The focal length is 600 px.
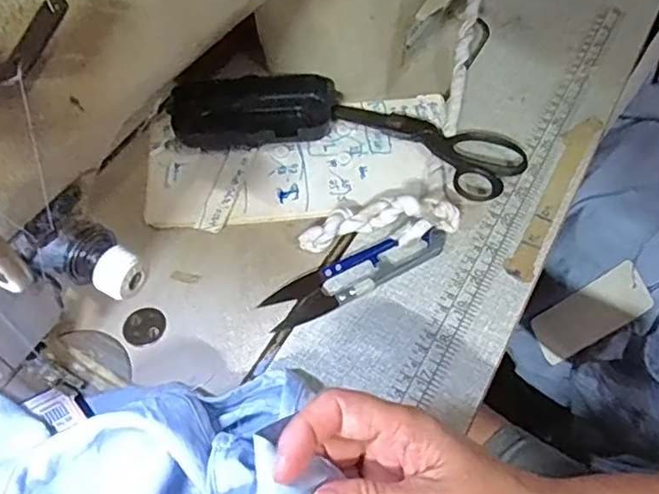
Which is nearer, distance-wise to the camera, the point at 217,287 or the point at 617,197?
the point at 217,287

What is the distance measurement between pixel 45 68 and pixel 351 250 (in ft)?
0.74

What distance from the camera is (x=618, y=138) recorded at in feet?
1.75

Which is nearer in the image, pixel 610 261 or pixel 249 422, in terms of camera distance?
pixel 249 422

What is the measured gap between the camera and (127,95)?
22.0 cm

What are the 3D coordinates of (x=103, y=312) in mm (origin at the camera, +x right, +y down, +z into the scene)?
(-135, 39, 357)

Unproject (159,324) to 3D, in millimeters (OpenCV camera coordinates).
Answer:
(-100, 46, 352)

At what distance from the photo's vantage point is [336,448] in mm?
263

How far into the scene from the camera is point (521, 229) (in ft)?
1.26

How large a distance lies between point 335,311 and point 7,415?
7.01 inches

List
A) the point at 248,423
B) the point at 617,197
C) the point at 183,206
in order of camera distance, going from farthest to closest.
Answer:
the point at 617,197 → the point at 183,206 → the point at 248,423

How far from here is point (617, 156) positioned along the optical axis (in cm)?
52.3

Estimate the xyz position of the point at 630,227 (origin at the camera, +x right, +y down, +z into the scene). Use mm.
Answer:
(257, -17, 507)

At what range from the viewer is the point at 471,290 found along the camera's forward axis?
14.20 inches

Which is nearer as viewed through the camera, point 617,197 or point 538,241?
point 538,241

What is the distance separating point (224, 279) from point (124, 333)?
0.07 metres

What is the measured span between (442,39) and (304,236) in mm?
227

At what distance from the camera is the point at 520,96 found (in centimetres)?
45.2

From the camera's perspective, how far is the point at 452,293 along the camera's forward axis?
1.184ft

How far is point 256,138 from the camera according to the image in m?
0.42

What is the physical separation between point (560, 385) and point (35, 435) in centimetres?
46.1

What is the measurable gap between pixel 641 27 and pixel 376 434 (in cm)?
43.7

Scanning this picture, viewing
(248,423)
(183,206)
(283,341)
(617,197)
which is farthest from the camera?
(617,197)
